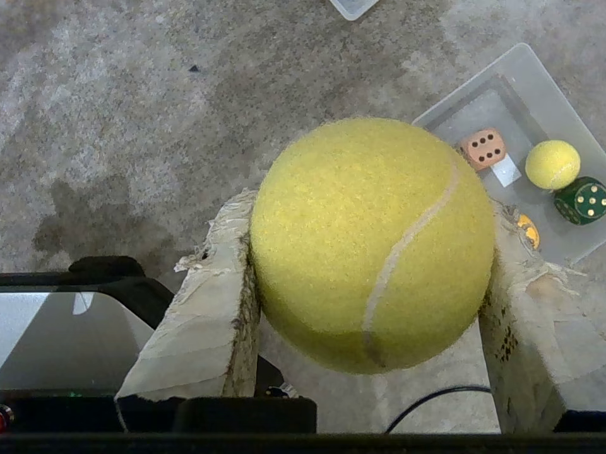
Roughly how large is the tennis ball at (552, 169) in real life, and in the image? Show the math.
Real size ≈ 6.5 cm
Edges: (552, 140), (552, 189)
Size in pixels = 189 - 140 = 49 px
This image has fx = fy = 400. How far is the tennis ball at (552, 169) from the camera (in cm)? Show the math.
Distance from the camera = focal length * real size / size in pixels = 400 * 6.5 / 49 = 53.1 cm
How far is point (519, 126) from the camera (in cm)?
57.1
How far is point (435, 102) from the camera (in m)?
0.580
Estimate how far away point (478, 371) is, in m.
0.603
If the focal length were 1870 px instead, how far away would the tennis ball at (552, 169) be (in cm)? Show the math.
Distance from the camera = focal length * real size / size in pixels = 1870 * 6.5 / 49 = 248.1 cm
